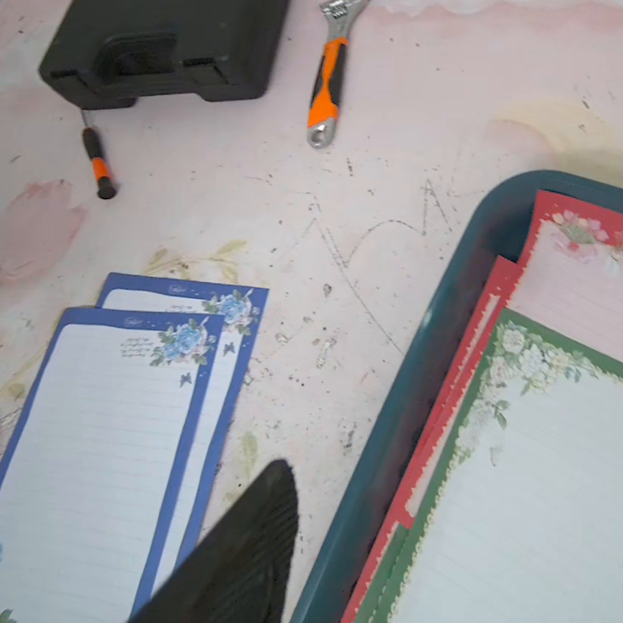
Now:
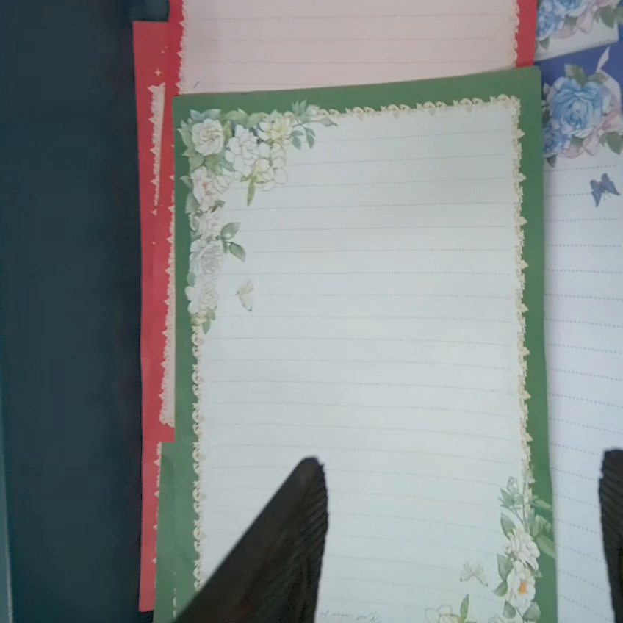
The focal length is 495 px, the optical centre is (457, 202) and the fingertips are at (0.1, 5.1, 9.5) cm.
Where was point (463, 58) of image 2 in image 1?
out of view
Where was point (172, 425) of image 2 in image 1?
[411, 515]
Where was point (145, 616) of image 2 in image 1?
out of view
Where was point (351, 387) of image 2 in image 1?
[542, 560]
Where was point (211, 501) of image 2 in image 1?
[412, 588]
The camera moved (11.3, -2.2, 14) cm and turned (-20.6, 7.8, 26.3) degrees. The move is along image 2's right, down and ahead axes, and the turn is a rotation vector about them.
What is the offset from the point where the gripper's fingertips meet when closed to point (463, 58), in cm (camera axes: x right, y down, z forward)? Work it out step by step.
Same point in image 1: out of view, so can't triangulate
Depth by eye ≈ 20.5 cm
Right of the camera ≈ 0.3 cm
Down from the camera ≈ -5.6 cm
Offset = (right, down, depth) - fingertips = (0.3, -5.6, 20.5) - (0.1, 5.1, 9.5) = (0.2, -10.7, 11.0) cm
If I closed now, would that point be between the fingertips? no
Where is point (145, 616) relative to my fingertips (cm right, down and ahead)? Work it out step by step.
Same point in image 1: out of view, so can't triangulate
Depth by eye ≈ 21.5 cm
Right of the camera ≈ -13.6 cm
Down from the camera ≈ 16.9 cm
Offset = (right, down, depth) - fingertips = (-13.6, 16.9, 21.5) - (0.1, 5.1, 9.5) = (-13.7, 11.8, 12.0) cm
If I closed now, would that point be between the fingertips? no
